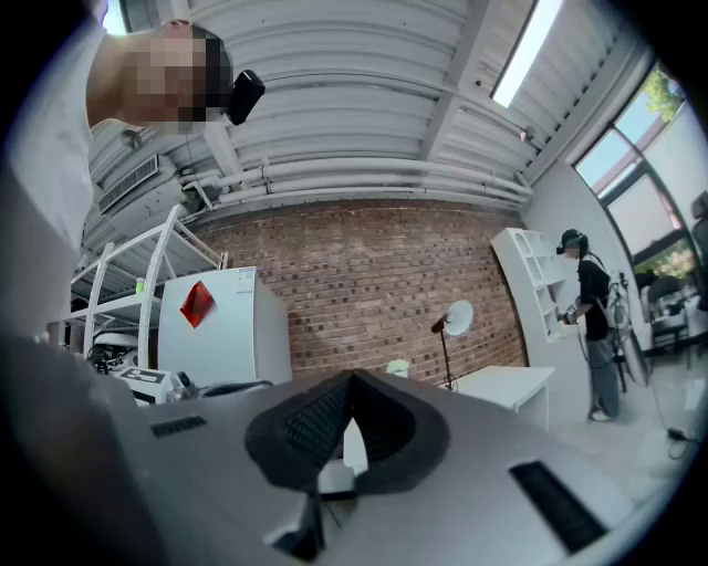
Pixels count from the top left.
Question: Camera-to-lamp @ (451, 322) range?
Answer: roughly 65.1cm

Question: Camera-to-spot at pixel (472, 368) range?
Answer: roughly 111.6cm

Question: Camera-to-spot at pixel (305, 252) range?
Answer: roughly 132.4cm

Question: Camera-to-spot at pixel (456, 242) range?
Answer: roughly 151.3cm

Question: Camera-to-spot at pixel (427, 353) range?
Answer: roughly 113.8cm

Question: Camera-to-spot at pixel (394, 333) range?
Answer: roughly 117.0cm

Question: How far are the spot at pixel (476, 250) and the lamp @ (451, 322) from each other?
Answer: roughly 132.2cm

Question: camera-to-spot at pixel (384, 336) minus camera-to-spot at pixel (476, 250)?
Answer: roughly -35.6cm

